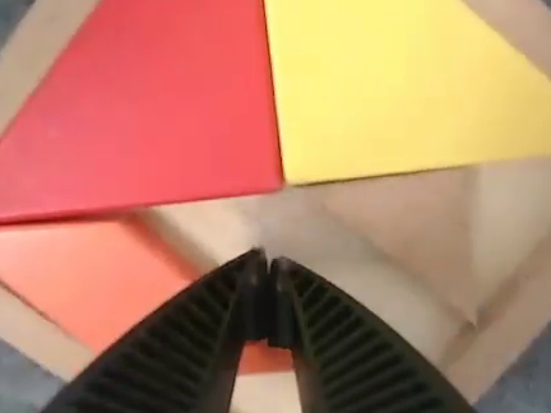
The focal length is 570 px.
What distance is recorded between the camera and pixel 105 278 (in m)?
0.12

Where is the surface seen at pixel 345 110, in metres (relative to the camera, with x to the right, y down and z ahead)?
(0.013, -0.019, 0.110)

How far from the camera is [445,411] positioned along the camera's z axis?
8.4 centimetres

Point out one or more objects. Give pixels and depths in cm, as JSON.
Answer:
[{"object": "red triangle", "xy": [147, 112], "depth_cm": 11.0}]

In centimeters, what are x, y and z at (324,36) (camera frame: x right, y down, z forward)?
(0.9, -3.2, 10.7)

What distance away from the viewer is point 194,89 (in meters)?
0.11

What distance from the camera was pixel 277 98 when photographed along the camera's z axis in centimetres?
11.0

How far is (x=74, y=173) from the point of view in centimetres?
11.3

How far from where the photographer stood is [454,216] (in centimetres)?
12.2

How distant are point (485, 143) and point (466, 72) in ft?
0.05

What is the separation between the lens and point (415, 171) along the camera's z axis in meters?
0.11

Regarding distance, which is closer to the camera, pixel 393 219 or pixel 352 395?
pixel 352 395

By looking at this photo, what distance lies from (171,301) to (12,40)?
0.06m

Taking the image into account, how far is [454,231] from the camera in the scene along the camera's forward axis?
12.3 centimetres

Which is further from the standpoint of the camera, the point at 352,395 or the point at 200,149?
the point at 200,149

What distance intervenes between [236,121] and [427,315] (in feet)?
0.20
